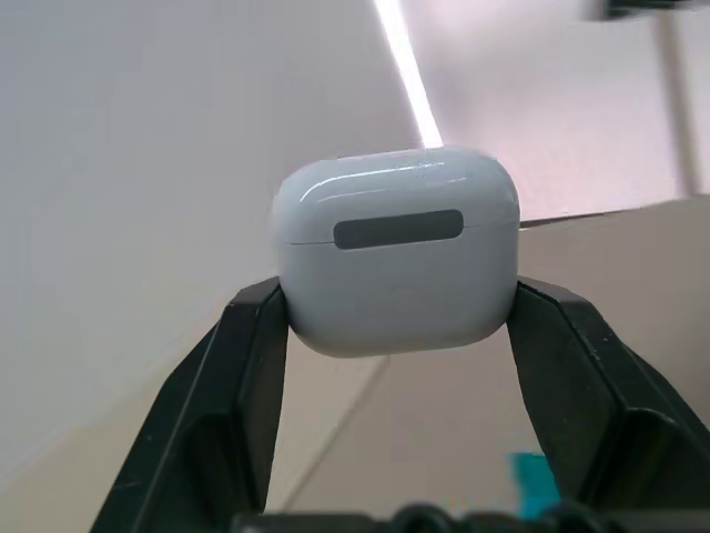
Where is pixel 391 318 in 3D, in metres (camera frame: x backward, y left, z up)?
(-0.087, -0.007, -0.010)

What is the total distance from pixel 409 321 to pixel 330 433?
314 mm

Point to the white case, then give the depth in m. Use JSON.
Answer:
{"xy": [398, 267], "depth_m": 0.084}

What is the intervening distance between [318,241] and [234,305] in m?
0.02

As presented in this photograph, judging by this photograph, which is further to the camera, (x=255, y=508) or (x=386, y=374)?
(x=386, y=374)

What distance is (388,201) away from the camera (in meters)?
0.08

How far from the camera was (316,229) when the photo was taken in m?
0.08

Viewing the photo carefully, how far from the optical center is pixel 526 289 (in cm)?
8.7

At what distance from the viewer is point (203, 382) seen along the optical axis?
0.205 feet

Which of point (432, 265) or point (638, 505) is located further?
point (432, 265)

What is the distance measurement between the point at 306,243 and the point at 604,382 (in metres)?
0.05

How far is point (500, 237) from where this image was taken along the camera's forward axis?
0.270 feet

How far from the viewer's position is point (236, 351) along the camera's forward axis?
0.220ft

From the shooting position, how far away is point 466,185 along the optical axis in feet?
0.26

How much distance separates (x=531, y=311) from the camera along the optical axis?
0.272 feet

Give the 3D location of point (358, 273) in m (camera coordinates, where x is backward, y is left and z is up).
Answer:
(-0.084, -0.001, -0.001)

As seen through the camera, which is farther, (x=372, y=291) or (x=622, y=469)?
(x=372, y=291)

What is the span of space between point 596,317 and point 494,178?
0.03m
